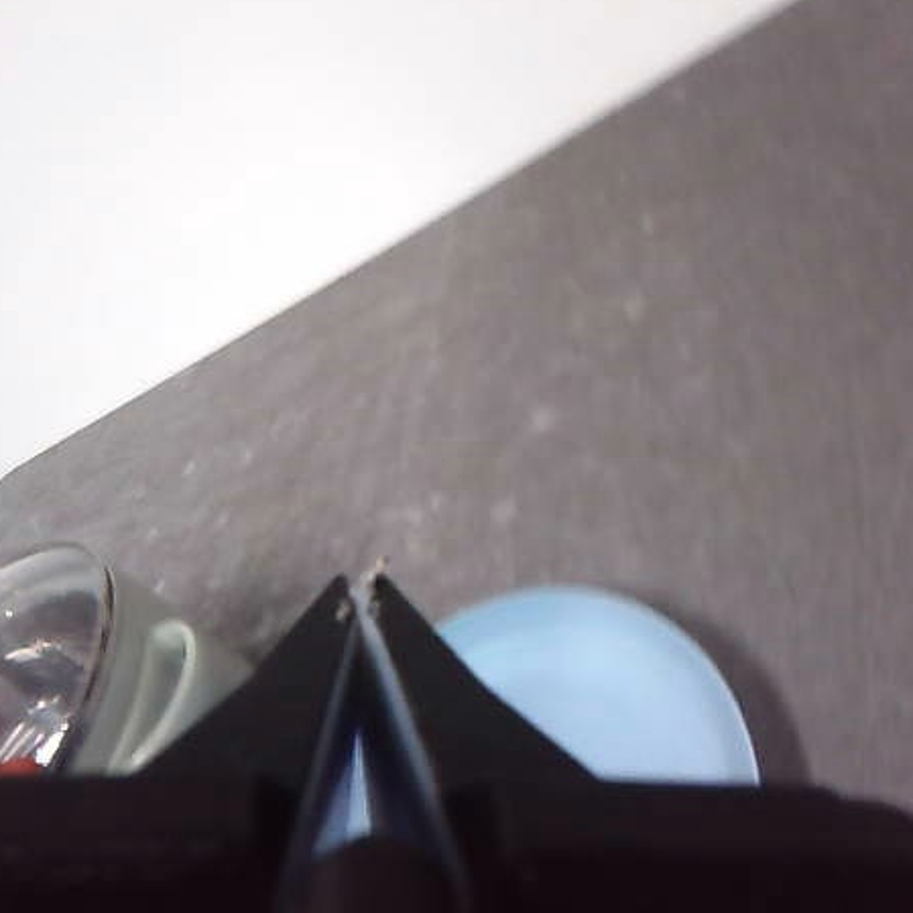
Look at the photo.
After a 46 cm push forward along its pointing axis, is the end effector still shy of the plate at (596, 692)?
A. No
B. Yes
A.
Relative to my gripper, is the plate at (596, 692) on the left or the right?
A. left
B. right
B.
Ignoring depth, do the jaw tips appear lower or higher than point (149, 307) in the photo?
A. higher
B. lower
B.
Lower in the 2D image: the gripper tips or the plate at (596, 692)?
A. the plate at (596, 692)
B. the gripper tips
A.
